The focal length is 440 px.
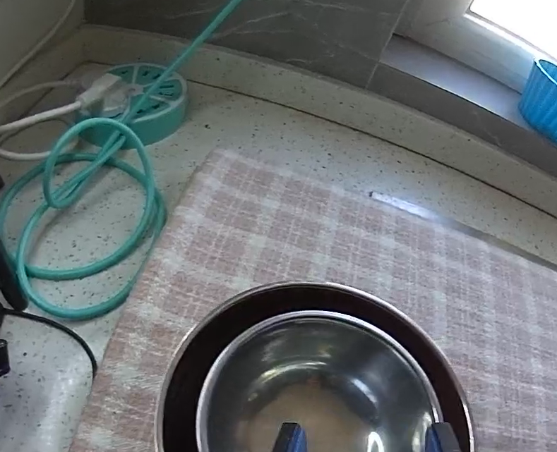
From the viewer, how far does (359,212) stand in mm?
358

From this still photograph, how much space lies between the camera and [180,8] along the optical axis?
1.447 ft

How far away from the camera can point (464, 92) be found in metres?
0.453

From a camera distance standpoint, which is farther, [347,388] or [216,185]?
[216,185]

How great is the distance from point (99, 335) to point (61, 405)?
0.180ft

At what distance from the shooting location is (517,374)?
27.9 cm

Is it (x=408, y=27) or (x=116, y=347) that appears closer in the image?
(x=116, y=347)

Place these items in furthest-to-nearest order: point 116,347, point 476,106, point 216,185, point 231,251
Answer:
point 476,106 → point 216,185 → point 231,251 → point 116,347

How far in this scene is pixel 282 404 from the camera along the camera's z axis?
19.4 cm

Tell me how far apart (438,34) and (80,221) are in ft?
1.519

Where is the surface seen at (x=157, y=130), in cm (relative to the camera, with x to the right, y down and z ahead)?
(-11.7, -9.5, 40.0)

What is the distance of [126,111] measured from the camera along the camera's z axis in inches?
14.95

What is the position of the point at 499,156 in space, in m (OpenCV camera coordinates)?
(0.252, -0.092, 0.462)

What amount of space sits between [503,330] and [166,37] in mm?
463

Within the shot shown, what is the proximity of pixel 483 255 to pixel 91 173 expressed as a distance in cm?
36.1

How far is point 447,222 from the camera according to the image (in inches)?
16.43

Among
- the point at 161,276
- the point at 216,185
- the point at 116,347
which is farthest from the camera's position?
the point at 216,185

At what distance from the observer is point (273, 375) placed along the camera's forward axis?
194mm

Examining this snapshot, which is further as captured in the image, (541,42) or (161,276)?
(541,42)

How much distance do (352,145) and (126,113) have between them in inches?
9.41

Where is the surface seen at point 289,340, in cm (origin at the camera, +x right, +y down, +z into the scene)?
(0.4, 5.3, 19.6)

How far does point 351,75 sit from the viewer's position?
0.459 metres

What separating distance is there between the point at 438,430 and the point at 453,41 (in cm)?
53.2
